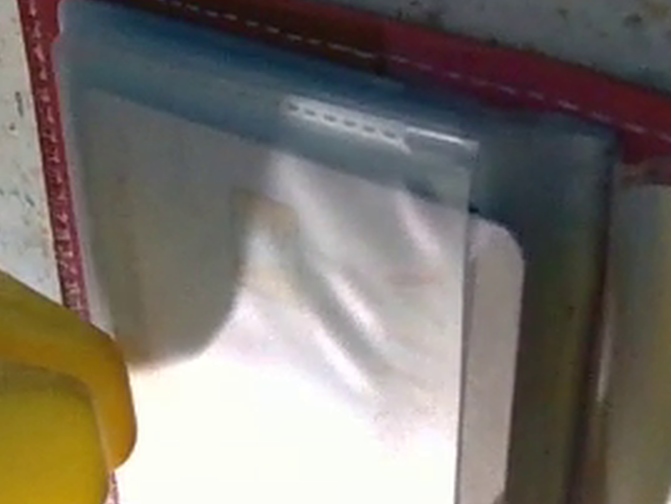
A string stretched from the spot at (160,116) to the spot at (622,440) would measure 2.1 inches.
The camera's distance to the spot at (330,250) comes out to 3.5 inches.
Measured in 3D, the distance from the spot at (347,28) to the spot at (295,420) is 1.6 inches.
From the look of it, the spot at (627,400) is 3.3 inches from the camera.
